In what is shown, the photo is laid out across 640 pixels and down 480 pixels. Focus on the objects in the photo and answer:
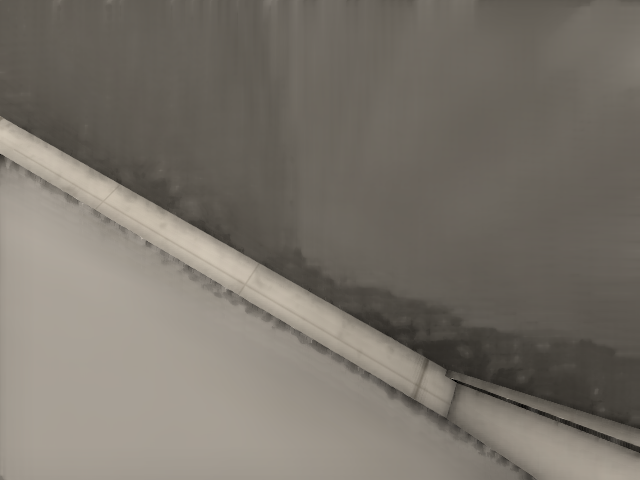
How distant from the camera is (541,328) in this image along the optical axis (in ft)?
0.670

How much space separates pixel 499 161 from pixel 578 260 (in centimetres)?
7.6

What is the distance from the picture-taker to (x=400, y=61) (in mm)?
86

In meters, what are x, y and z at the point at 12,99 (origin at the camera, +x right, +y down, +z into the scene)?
(-0.668, -0.305, 0.522)

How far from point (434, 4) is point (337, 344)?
0.760m

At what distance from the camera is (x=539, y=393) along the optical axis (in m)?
0.401

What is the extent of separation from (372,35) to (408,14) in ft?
0.043

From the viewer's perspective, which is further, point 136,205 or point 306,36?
point 136,205

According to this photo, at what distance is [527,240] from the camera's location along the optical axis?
12.8 centimetres

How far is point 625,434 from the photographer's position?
309mm

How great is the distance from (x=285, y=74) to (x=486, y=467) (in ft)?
1.110

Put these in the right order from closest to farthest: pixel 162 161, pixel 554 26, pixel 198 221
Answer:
pixel 554 26 → pixel 162 161 → pixel 198 221

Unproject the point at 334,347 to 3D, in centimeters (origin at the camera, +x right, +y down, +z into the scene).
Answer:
(4.4, 32.3, 72.3)

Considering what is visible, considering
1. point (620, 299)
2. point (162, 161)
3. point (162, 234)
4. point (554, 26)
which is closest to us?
point (554, 26)

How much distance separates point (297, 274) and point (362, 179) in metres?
0.478

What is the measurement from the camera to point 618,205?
0.298ft

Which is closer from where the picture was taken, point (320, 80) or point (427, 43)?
point (427, 43)

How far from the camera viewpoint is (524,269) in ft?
0.491

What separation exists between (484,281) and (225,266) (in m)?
0.748

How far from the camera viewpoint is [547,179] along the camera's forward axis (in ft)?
0.314

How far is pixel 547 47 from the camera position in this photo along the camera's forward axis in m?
0.066

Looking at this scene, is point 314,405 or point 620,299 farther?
point 620,299

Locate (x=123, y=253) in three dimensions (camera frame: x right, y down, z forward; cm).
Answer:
(-17.6, 1.2, 21.5)
